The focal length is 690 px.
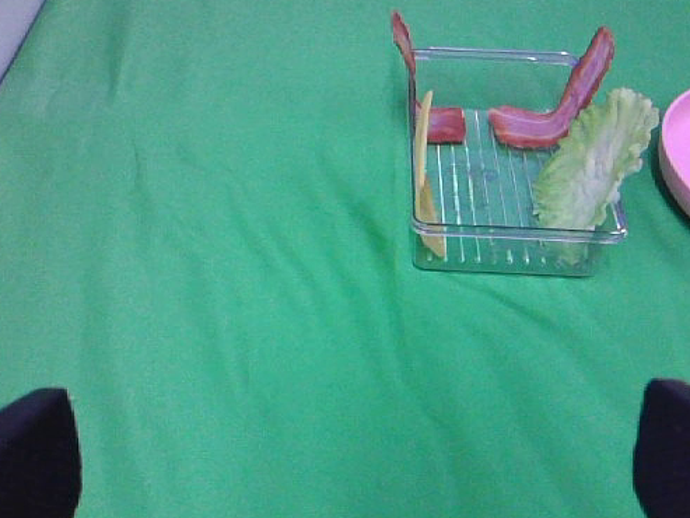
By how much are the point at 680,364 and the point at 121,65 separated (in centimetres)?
48.7

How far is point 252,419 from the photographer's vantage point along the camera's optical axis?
390 millimetres

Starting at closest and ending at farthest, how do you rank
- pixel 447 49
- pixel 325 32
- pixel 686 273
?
pixel 686 273 → pixel 447 49 → pixel 325 32

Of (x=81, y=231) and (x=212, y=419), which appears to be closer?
(x=212, y=419)

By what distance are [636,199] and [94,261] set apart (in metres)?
0.384

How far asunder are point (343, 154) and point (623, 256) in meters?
0.215

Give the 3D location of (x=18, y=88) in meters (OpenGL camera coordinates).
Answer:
(-0.264, 0.138, -0.567)

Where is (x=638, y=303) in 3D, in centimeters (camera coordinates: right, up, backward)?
(19.1, -2.9, -44.7)

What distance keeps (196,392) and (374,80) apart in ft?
1.039

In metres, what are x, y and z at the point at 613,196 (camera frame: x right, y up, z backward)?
(0.172, 0.040, -0.440)

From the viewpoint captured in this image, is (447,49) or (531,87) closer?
(447,49)

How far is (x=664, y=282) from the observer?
0.459 meters

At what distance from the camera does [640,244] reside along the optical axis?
0.480m

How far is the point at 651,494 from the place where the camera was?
0.117m

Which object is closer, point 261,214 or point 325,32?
point 261,214

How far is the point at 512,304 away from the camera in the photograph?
0.444 m

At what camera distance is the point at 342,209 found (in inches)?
19.39

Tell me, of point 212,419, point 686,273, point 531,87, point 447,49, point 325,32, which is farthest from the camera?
point 325,32

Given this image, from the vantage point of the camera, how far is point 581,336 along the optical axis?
16.92 inches

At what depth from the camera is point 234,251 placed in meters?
0.465

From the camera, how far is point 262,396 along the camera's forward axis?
1.307 feet

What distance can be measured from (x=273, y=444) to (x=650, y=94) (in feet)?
1.423

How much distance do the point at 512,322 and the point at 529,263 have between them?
47mm
